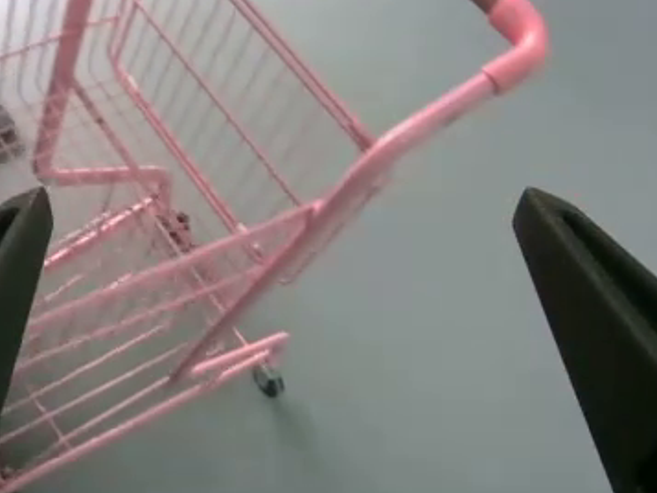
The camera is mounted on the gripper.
### Quick one: depth of the surface at <473, 457>?
a. 5.57 m
b. 11.11 m
c. 2.80 m
d. 1.40 m
d

### From where this photo was taken, how far away is the surface at <181, 427>?
a. 0.54 m
b. 1.16 m
b

### What depth would a depth sensor at the camera report for the surface at <508, 269>?
a. 3.47 m
b. 0.39 m
c. 0.81 m
d. 1.68 m
d

### Find the distance between the surface at <407, 350> and the camera.
a. 1.45 m
b. 0.17 m
c. 0.35 m
d. 0.71 m
a

### From where this photo was taken, how far away is the surface at <387, 394>?
a. 0.73 m
b. 1.38 m
c. 2.61 m
b

